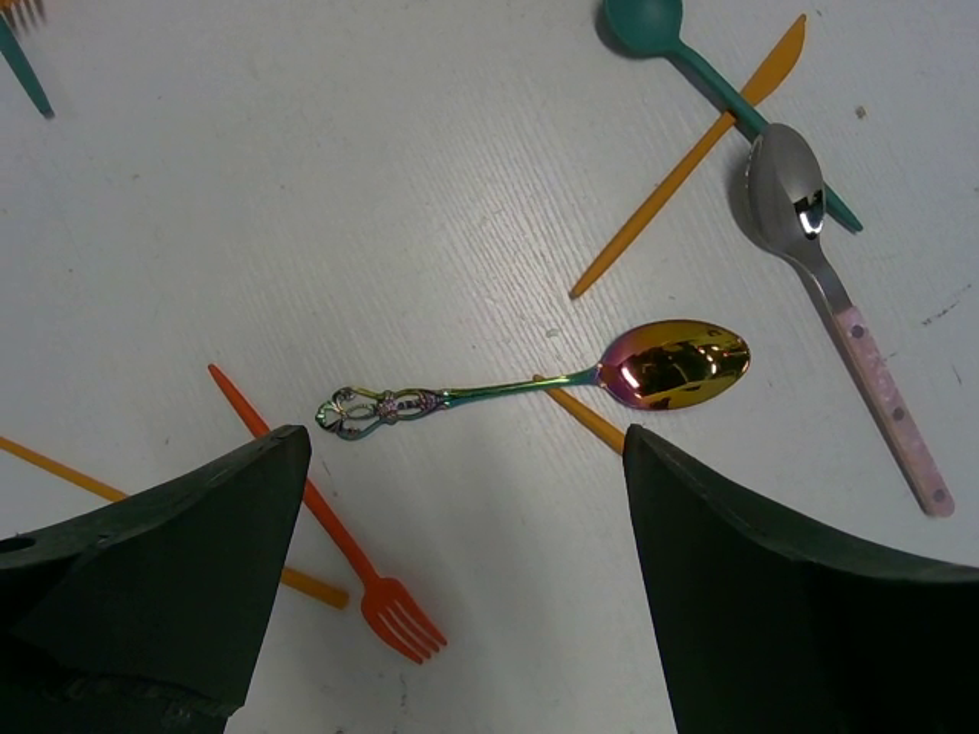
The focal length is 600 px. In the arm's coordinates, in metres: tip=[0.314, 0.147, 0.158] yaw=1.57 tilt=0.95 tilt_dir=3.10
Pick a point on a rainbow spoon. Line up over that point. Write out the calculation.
Rainbow spoon: pixel (536, 383)
Where the gripper would land: (462, 427)
Gap right in the picture ≈ 0.036 m
Gap up in the picture ≈ 0.022 m
Picture right, in the arm's axes = (cos(yaw), sin(yaw)) = (cos(1.57), sin(1.57)) = (0.001, 1.000)
Picture up, in the arm's axes = (-sin(yaw), cos(yaw)) = (-1.000, 0.001)
Move = gap right * picture right + gap up * picture up = 0.036 * (0.001, 1.000) + 0.022 * (-1.000, 0.001) = (-0.022, 0.036) m
New position = tip + move = (0.314, 0.147) + (-0.022, 0.036) = (0.292, 0.183) m
Distance to move = sqrt((-0.022)^2 + 0.036^2) = 0.042 m
Lined up to begin with (within 0.02 m)? 0.042 >= 0.02, so no
